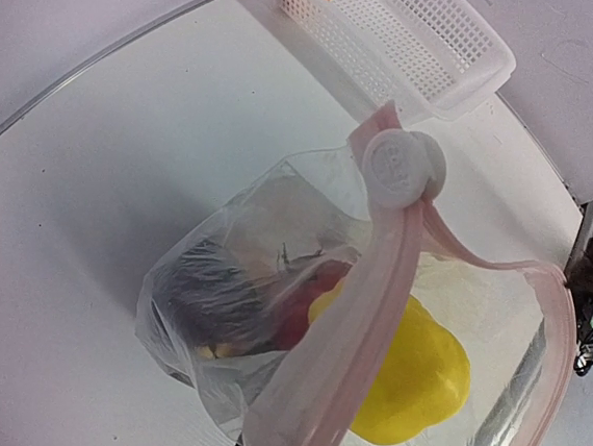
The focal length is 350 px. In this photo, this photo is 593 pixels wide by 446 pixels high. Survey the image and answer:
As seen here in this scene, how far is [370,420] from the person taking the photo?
0.152 meters

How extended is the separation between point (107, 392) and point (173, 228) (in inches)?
7.30

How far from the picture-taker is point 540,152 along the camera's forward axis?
21.46 inches

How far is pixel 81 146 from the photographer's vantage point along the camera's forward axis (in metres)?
0.351

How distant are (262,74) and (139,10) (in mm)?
202

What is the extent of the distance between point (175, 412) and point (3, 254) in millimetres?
255

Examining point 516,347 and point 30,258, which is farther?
point 516,347

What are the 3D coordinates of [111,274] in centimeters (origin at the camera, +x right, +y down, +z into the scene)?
(-18.8, 5.3, 32.5)

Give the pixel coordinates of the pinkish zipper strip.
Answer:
(368, 324)

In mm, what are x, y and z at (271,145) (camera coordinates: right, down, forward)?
(-29, -91, 407)

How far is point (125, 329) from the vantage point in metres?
0.315

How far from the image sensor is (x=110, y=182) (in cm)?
34.9

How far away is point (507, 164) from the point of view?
19.99 inches

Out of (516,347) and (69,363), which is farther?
(516,347)

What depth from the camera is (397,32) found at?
1.701 feet

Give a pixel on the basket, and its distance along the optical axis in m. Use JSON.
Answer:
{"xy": [420, 42], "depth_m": 0.525}

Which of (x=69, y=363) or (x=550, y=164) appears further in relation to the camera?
(x=550, y=164)

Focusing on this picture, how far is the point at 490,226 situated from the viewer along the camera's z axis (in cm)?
46.3

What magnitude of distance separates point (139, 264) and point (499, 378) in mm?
470
